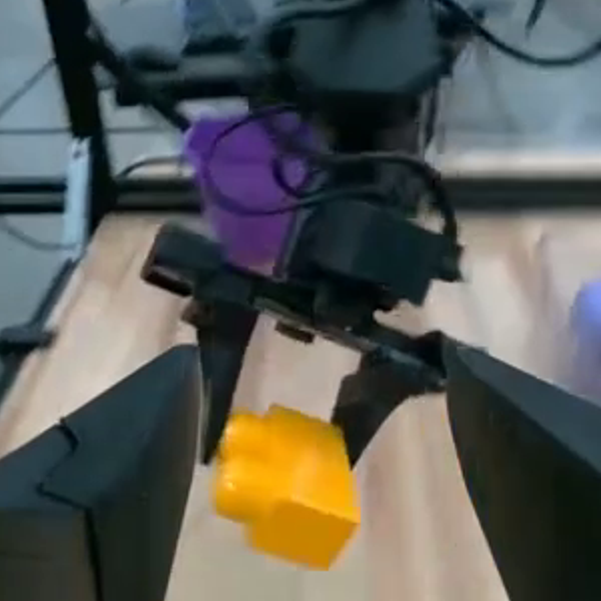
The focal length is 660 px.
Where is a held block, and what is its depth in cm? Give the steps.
Pixel: (285, 481)
Opposite edges: (216, 463), (360, 506)
Size in the image = √((360 - 216)² + (506 - 463)²) = 150 px
Real size ≈ 6.3 cm
Depth = focal length × real size / size in the image = 660 × 6.3 / 150 = 27.7 cm
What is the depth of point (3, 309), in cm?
211.9
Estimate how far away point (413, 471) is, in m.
0.510
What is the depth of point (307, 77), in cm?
28.6
